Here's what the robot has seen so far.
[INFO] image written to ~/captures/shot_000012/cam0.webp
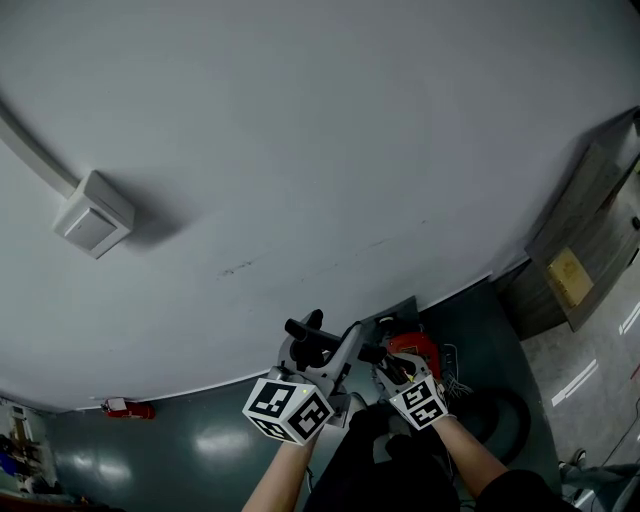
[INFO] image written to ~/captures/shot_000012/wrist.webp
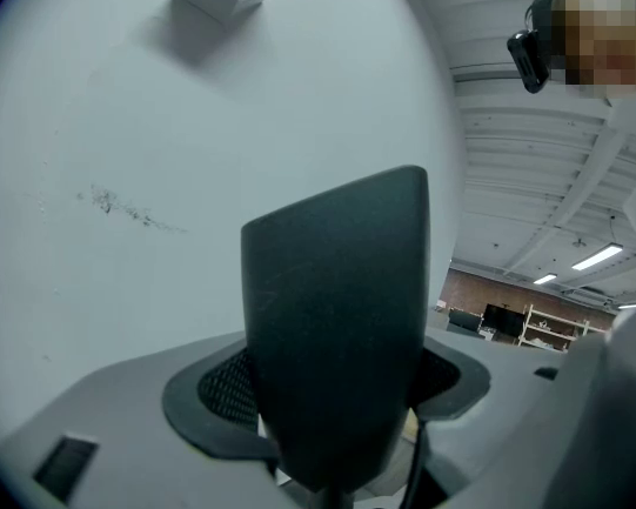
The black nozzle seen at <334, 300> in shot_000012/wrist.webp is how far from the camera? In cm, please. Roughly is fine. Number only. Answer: 7
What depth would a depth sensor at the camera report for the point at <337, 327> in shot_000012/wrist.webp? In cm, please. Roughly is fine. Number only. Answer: 7
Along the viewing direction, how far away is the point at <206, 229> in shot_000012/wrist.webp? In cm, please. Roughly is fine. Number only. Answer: 17
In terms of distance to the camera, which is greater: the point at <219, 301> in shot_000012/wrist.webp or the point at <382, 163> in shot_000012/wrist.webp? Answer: point at <382, 163> in shot_000012/wrist.webp
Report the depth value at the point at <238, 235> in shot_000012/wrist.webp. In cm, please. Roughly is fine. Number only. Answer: 20
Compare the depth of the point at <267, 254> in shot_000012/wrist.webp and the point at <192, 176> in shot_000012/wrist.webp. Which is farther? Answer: point at <192, 176> in shot_000012/wrist.webp
